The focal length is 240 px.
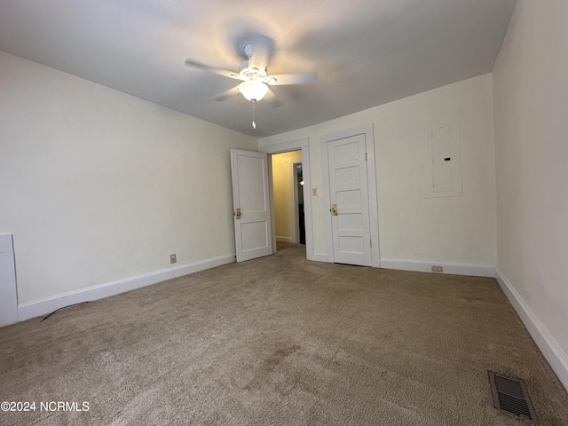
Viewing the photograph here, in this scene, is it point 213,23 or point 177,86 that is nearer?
point 213,23

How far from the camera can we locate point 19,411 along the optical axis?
1246 mm

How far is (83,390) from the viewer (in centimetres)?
136

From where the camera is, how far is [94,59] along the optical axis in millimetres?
2406

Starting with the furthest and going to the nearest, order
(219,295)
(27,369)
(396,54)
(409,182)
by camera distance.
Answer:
(409,182) → (219,295) → (396,54) → (27,369)

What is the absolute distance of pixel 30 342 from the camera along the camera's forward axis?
1.95 metres

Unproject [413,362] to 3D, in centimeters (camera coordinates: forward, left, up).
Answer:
(147, -78, -90)

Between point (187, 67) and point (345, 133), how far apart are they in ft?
7.91

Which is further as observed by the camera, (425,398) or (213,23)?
(213,23)

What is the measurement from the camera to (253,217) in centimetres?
468

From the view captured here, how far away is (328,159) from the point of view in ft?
13.4

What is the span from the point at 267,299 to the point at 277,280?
2.11ft

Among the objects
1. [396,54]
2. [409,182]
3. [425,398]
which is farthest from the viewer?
[409,182]

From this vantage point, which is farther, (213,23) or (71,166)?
(71,166)

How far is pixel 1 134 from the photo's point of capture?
2301 mm

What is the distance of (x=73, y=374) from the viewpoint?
152cm

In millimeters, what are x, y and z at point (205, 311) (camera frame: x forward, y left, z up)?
(2377, 766, -957)

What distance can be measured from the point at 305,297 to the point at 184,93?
2.88m

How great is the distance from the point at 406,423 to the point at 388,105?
11.7 ft

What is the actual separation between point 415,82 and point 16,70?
13.9 ft

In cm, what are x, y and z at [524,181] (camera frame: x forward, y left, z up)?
(182, -180, 24)

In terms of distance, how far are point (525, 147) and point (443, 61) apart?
1.30 metres

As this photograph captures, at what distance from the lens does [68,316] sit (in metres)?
2.41
